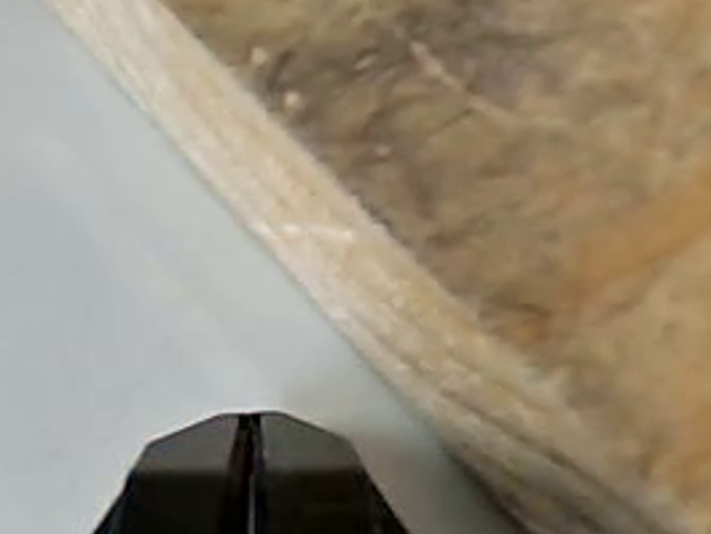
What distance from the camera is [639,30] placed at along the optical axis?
10.9 cm

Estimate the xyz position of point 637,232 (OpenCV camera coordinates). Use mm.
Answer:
(29, -3, 92)

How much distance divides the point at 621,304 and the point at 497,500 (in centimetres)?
3.0

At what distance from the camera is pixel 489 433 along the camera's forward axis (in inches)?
3.69

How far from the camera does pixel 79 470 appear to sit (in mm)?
97

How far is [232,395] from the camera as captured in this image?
105 millimetres

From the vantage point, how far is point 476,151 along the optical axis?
0.098 meters

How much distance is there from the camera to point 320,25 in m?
0.111

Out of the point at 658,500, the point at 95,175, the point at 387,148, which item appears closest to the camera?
the point at 658,500

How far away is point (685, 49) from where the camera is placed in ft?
0.353

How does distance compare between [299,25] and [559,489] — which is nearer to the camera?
[559,489]

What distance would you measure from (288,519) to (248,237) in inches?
2.29

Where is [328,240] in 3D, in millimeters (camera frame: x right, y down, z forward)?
(-4, -3, 105)

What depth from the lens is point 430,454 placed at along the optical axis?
10.3cm

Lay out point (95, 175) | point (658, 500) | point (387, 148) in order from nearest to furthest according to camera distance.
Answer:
point (658, 500), point (387, 148), point (95, 175)

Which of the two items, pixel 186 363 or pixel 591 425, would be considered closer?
pixel 591 425

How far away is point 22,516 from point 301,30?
0.072 m

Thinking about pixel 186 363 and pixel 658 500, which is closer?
pixel 658 500

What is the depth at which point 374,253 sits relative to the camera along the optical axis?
0.097 m

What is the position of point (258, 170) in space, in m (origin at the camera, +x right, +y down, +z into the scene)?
(-0.013, -0.013, 0.113)

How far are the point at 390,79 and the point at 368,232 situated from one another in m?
0.021

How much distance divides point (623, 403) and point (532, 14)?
5.4 cm
